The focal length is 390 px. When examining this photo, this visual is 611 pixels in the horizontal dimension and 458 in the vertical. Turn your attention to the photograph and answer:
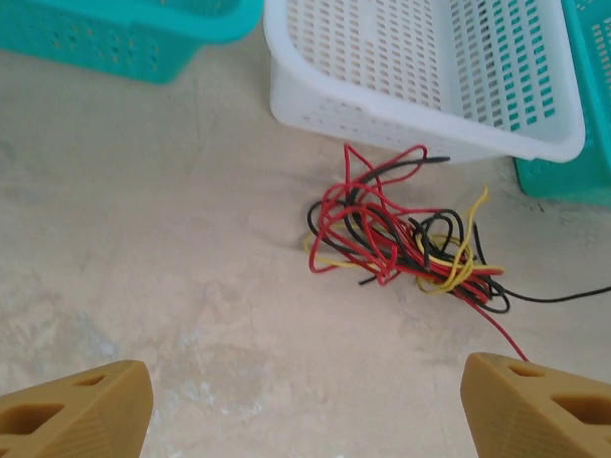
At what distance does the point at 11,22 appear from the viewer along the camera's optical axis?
8.18 inches

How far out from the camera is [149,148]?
0.272m

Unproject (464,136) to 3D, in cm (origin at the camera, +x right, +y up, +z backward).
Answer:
(10.3, 6.0, -25.4)

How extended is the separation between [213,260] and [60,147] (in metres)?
0.122

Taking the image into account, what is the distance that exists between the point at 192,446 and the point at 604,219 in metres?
0.514

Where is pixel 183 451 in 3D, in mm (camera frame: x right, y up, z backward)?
(-74, -135, -234)

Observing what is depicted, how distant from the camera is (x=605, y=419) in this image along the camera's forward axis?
70 millimetres

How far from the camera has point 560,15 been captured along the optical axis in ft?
1.106

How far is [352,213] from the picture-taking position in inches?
11.92

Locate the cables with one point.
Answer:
[404,238]

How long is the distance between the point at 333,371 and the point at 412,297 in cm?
9.5

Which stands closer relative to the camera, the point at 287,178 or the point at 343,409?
the point at 343,409

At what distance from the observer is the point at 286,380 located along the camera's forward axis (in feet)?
0.889

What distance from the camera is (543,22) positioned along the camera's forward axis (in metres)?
0.342

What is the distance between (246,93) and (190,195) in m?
0.100

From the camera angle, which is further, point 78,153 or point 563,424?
point 78,153

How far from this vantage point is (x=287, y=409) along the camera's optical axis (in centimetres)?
26.6
